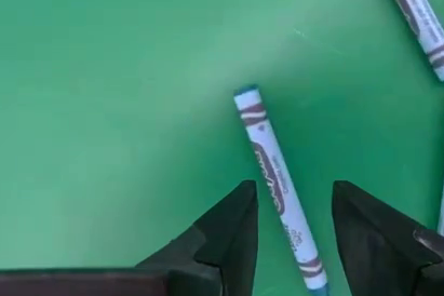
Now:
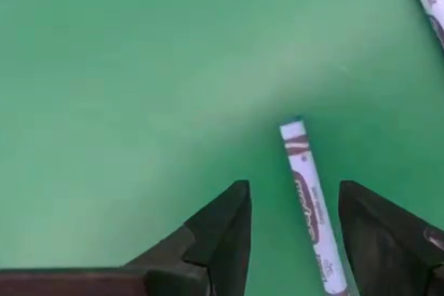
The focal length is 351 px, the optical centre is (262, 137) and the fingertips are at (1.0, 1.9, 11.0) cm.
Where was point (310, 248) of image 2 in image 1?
[277, 219]
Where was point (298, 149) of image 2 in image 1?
[255, 119]
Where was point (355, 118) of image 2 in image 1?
[313, 84]
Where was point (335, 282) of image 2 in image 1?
[305, 251]
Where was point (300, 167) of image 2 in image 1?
[259, 138]
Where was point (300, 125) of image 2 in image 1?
[255, 94]
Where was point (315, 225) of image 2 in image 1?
[280, 195]
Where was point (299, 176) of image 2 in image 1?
[259, 147]
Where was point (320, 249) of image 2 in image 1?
[287, 219]
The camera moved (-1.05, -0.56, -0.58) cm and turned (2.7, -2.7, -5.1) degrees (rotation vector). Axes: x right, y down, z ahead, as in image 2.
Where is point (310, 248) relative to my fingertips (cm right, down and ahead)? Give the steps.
Match in image 1: (277, 219)
Lens distortion: small
Corrected for the turn = (277, 219) rotated by (-2.7, 2.7, 5.1) degrees = (286, 239)
Parallax in x = 286 - 310 = -24 px
Pixels from centre = 286 - 262 = 24 px
Depth = (focal length · move right - pixels from centre · move ahead) / parallax = (351 · (-1.05) - 24 · (-0.58)) / (-24) = (-368.55 - (-13.92)) / (-24) = -354.63 / (-24) = 14.8 cm
Right of the camera = (x - centre x) · depth / focal length = (310 - 262) · 14.8 / 351 = 2.0 cm
Down from the camera = (y - centre y) · depth / focal length = (248 - 137) · 14.8 / 351 = 4.7 cm
From the fingertips = (right, down, depth) - fingertips = (2.0, 4.7, 14.8) - (1.0, 1.9, 11.0) = (1.0, 2.8, 3.8) cm
Between the fingers? no
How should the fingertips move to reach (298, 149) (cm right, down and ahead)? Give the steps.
Match in image 1: (255, 119)
Lens distortion: small
Corrected for the turn = (255, 119) rotated by (-2.7, 2.7, 5.1) degrees = (272, 136)
Parallax in x = 272 - 298 = -26 px
Pixels from centre = 272 - 262 = 10 px
Depth = (focal length · move right - pixels from centre · move ahead) / parallax = (351 · (-1.05) - 10 · (-0.58)) / (-26) = (-368.55 - (-5.8)) / (-26) = -362.75 / (-26) = 14.0 cm
Right of the camera = (x - centre x) · depth / focal length = (298 - 262) · 14.0 / 351 = 1.4 cm
Down from the camera = (y - centre y) · depth / focal length = (149 - 137) · 14.0 / 351 = 0.5 cm
From the fingertips = (right, down, depth) - fingertips = (1.4, 0.5, 14.0) - (1.0, 1.9, 11.0) = (0.4, -1.4, 3.0) cm
Between the fingers? no
